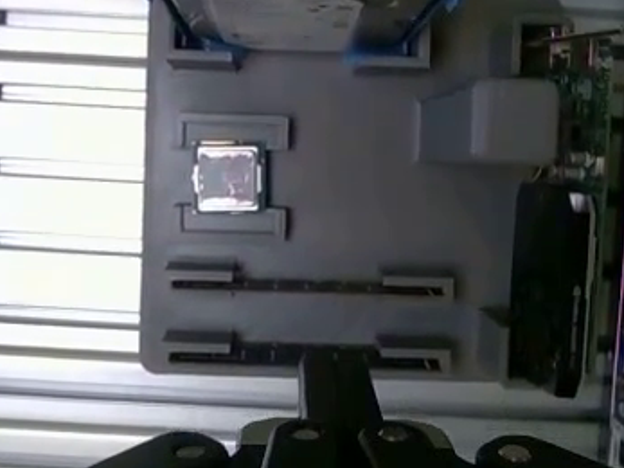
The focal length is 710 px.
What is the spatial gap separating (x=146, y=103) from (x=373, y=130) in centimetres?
11.9

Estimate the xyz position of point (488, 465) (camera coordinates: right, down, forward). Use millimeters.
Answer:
(27, 35, 113)

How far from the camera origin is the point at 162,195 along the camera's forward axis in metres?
0.37

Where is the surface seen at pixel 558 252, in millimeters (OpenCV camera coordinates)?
(107, 8, 316)

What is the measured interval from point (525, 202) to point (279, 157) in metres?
0.12

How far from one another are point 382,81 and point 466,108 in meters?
0.13

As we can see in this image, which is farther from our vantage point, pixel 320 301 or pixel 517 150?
pixel 320 301

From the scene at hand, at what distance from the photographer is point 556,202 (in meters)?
0.32

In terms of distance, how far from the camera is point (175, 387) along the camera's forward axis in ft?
1.27

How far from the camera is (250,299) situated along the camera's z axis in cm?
37.8

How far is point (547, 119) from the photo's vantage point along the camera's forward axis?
23.6 cm

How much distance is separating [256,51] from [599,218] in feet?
0.60

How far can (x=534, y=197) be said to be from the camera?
0.33 m

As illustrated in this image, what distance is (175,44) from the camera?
12.88 inches

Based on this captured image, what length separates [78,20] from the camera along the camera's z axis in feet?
1.19

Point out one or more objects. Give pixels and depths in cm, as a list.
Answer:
- grey holder (373, 211): 37.5 cm
- ram (310, 283): 37.5 cm
- hard drive (301, 13): 27.4 cm
- processor chip (225, 179): 35.8 cm

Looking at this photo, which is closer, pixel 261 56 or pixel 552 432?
pixel 261 56

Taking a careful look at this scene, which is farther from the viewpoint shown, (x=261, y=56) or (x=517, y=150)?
(x=261, y=56)
